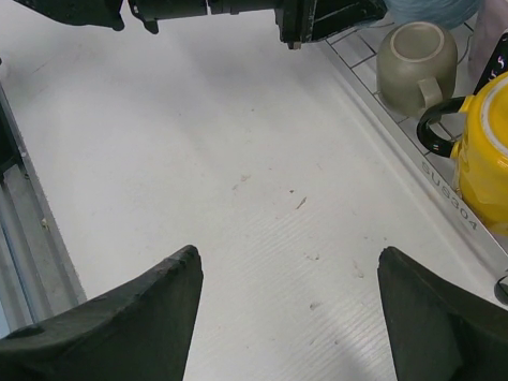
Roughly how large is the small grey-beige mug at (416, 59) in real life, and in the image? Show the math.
Actual size ≈ 7.3 cm
Edge pixels: (416, 22), (416, 116)
Apparent size = 116 - 22 = 94 px
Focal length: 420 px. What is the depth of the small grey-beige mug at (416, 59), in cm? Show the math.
Depth = focal length × actual size / apparent size = 420 × 7.3 / 94 = 32.6 cm
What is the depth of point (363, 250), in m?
0.37
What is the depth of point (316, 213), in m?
0.40
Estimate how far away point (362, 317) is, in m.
0.35
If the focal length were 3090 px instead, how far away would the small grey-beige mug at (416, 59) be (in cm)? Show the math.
Depth = focal length × actual size / apparent size = 3090 × 7.3 / 94 = 240.0 cm
